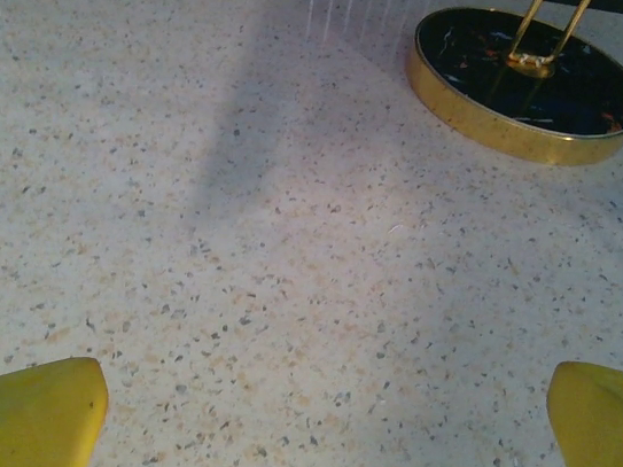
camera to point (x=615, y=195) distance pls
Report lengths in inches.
about 9.8 inches
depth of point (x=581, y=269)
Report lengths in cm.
about 21.1 centimeters
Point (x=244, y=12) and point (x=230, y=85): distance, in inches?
about 3.8 inches
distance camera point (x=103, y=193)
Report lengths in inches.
about 7.9 inches
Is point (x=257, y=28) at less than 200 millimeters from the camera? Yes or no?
no
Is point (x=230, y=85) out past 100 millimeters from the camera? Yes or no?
yes
